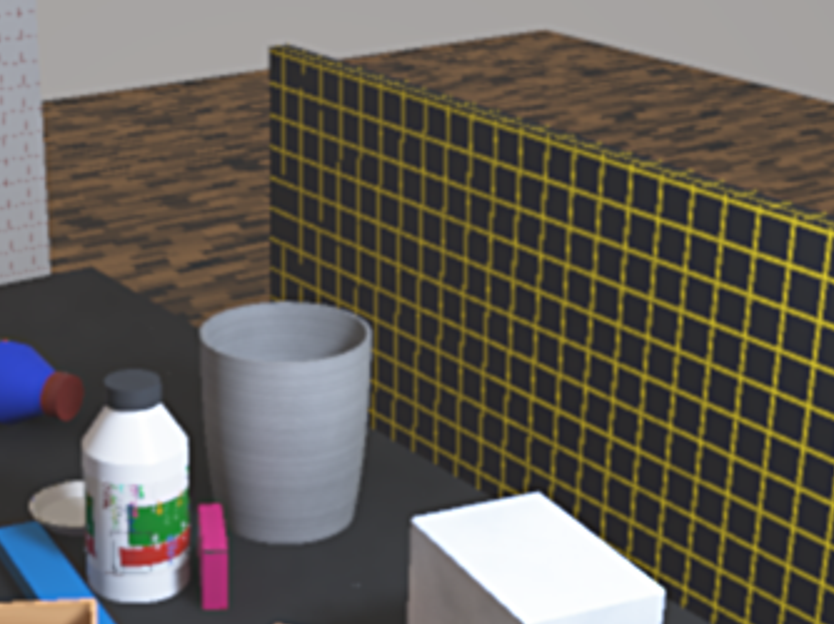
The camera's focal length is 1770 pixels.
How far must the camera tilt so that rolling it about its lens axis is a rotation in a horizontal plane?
Approximately 70°
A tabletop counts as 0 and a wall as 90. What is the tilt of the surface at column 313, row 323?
Approximately 90°
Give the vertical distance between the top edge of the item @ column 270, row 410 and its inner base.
Approximately 113 millimetres
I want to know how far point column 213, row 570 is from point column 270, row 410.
Approximately 99 millimetres
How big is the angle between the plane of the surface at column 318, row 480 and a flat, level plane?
Approximately 85°
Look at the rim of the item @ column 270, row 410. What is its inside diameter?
Approximately 95 millimetres
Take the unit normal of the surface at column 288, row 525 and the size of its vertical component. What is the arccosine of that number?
Approximately 82°
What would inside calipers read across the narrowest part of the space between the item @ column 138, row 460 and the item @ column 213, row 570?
Approximately 6 millimetres
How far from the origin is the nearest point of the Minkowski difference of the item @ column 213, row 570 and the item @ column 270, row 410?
Approximately 30 millimetres
